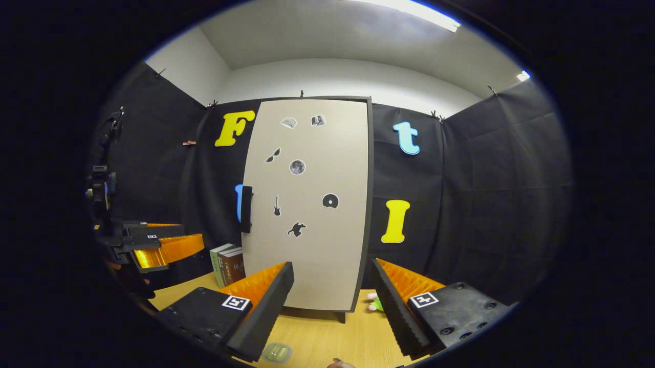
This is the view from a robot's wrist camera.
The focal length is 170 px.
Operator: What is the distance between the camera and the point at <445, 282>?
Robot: 651 mm.
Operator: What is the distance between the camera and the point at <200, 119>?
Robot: 945 mm.
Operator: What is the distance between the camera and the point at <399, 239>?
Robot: 886 mm.
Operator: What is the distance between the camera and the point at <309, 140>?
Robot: 388 mm.
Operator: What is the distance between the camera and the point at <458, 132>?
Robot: 781 mm.
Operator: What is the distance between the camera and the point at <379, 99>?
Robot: 1010 mm.
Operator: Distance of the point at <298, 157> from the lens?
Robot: 382 mm.
